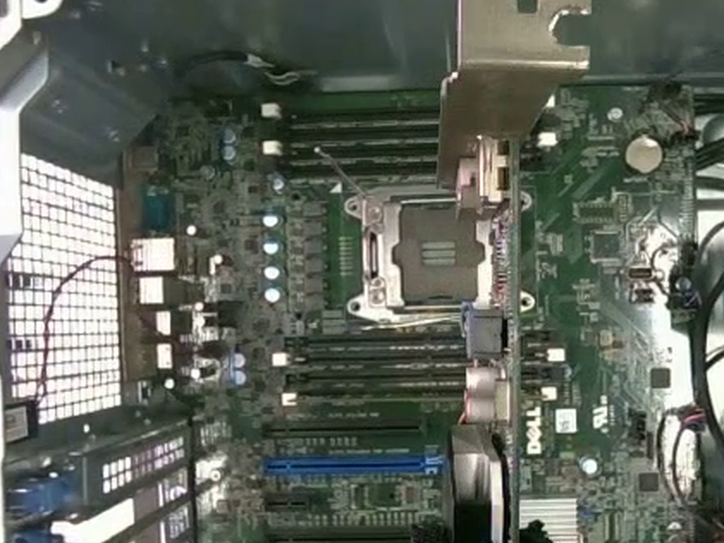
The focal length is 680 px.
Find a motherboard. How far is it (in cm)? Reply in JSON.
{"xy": [339, 272], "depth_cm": 37.6}
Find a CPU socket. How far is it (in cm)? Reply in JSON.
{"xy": [427, 251], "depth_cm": 37.3}
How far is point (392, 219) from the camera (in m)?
0.371
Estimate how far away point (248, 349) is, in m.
0.379
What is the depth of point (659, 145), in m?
0.370
